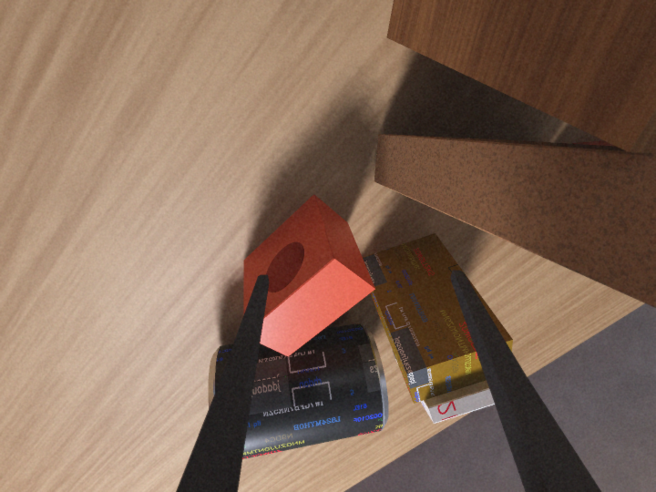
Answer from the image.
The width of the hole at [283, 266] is 30 millimeters.
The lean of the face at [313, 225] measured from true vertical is 0 degrees.
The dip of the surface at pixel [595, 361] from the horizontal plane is 90 degrees.
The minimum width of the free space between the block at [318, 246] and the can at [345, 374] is 31 millimeters.
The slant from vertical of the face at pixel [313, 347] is 6 degrees.
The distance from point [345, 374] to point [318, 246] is 96 millimeters.
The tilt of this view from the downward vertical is 38 degrees.
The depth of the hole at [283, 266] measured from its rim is 16 millimeters.
